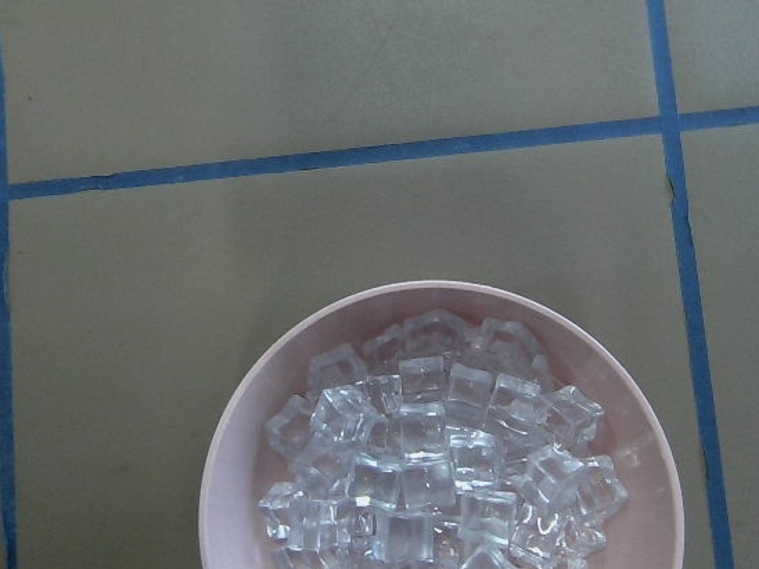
### For a two-finger grasp, how wide is the ice at (474, 449) (centimeters)?
2.3 cm

### What depth does the camera see the ice at (474, 449) at (centimeters)?
31.0 cm

